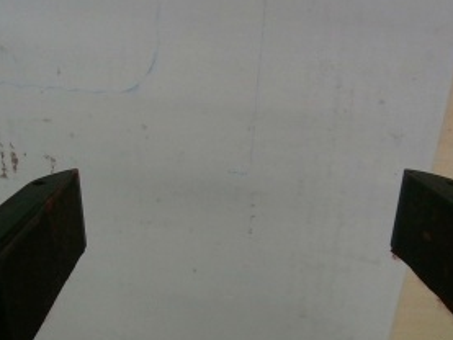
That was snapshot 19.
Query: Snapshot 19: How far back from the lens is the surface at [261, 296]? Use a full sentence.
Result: The scene depth at the surface at [261, 296] is 25.6 cm.
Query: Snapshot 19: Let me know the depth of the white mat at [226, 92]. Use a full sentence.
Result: The camera sees the white mat at [226, 92] at a depth of 22.0 cm.
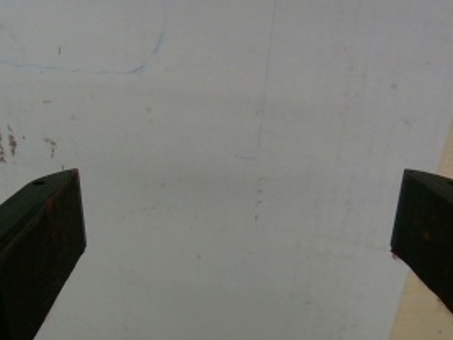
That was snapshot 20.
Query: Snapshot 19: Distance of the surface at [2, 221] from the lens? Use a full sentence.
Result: Measured from the camera, the surface at [2, 221] is 6.7 cm away.
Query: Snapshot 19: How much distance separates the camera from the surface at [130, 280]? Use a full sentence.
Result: The surface at [130, 280] sits 26.2 cm from the camera.
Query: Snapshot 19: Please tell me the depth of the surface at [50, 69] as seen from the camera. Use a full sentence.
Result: Looking through the camera, the surface at [50, 69] is about 22.6 cm away.
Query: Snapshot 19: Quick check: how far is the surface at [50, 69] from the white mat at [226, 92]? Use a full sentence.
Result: The surface at [50, 69] and the white mat at [226, 92] sit about 11.8 cm from each other.
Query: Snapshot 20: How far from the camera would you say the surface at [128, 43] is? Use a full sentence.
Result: Judging by eye, the surface at [128, 43] is 21.2 cm from the camera.
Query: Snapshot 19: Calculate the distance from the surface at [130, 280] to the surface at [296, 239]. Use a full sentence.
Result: The vector from the surface at [130, 280] to the surface at [296, 239] has a length of 12.6 cm.
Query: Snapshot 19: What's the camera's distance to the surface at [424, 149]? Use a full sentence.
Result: The image puts the surface at [424, 149] at a depth of 21.9 cm.
